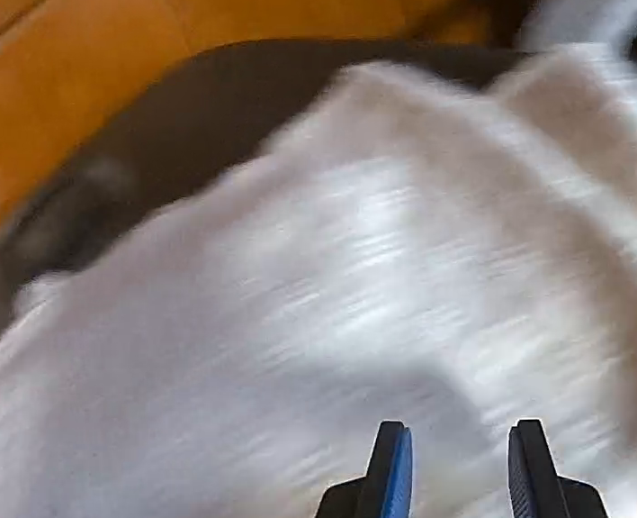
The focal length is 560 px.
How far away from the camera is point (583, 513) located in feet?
0.242

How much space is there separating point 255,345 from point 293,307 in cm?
1.8

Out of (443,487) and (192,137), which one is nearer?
(443,487)

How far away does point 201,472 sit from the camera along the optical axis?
0.476 ft

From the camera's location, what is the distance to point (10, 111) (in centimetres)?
57.8

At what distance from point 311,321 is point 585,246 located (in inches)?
3.38

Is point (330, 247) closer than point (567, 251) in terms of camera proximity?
No

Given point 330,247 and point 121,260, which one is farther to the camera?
point 121,260

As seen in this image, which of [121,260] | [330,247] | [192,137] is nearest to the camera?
[330,247]

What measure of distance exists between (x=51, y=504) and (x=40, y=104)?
577 millimetres

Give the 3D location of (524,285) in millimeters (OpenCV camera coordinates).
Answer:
(58, 7, 149)

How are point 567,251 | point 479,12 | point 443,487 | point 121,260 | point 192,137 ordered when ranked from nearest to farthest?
point 443,487 → point 567,251 → point 121,260 → point 192,137 → point 479,12

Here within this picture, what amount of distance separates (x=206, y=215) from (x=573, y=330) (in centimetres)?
17.2

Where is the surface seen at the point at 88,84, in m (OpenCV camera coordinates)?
(-0.298, -0.215, 0.628)

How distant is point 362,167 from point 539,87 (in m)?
0.077

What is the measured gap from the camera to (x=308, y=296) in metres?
0.180

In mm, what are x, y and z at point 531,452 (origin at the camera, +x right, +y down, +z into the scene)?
(38, 36, 91)

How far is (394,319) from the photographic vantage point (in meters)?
0.158

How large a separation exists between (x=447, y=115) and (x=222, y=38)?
1.950 ft

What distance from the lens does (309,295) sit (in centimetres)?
17.9

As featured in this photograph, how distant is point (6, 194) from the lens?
610 millimetres

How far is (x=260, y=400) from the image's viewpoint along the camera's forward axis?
15.8 cm

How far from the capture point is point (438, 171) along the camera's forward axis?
0.639ft
